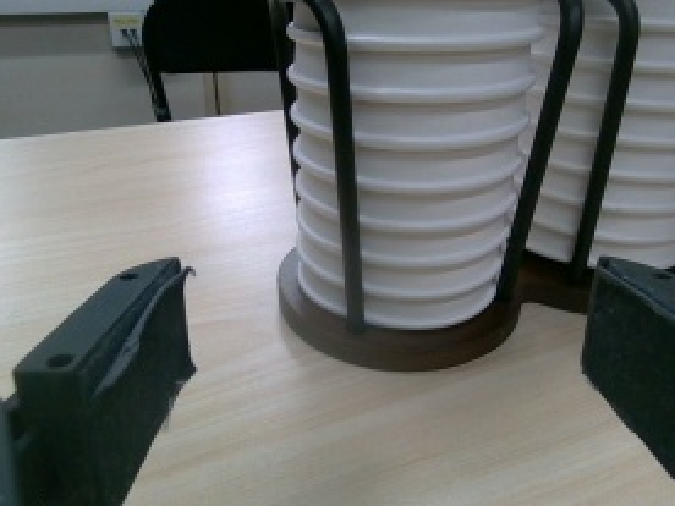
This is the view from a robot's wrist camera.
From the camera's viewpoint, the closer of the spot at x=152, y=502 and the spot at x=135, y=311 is the spot at x=135, y=311.
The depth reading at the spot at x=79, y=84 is 139.8 cm.
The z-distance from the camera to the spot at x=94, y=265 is 26.7 cm.
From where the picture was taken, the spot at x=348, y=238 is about 18.3 cm away.
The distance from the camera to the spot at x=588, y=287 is 23.0 cm.
